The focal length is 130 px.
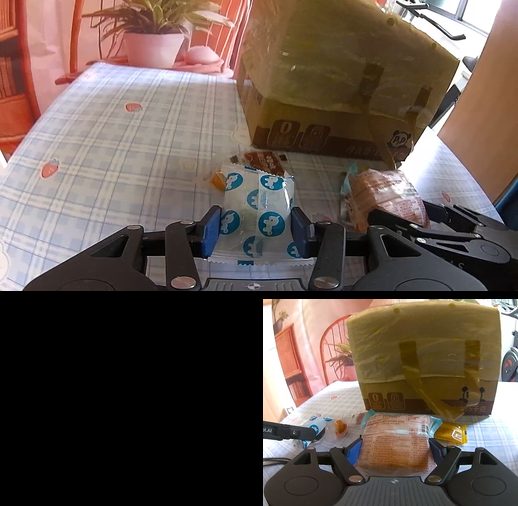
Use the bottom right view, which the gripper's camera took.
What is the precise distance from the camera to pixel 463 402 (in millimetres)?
231

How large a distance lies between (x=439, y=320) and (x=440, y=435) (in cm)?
18.5

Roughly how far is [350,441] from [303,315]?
0.687 metres

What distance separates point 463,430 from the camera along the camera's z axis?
209 millimetres

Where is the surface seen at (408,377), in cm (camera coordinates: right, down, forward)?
(3.3, -4.4, 23.9)

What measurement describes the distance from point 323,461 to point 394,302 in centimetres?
60.8

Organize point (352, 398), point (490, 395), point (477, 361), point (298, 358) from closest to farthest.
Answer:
point (477, 361) → point (490, 395) → point (352, 398) → point (298, 358)

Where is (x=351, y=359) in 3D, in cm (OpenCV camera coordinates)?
(-18.2, -20.3, 59.8)

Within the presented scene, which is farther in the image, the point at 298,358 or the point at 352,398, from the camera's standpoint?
the point at 298,358

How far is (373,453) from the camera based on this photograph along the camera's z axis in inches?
4.48

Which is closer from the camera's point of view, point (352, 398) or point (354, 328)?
point (354, 328)

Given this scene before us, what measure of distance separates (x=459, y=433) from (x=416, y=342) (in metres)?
0.166

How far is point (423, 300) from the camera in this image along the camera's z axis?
443 mm

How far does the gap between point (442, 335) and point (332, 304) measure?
569 mm

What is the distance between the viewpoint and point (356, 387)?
1.598 feet

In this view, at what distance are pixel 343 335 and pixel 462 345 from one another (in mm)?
534

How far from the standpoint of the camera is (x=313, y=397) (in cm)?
48.9

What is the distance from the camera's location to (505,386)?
32.8 centimetres

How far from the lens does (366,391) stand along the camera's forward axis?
0.292 metres

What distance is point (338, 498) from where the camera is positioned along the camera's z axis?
0.136 ft

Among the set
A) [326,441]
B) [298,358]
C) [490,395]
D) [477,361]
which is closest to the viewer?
[477,361]

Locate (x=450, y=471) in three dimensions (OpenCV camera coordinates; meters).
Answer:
(0.032, 0.037, 0.060)

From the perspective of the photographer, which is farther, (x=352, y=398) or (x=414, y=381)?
(x=352, y=398)
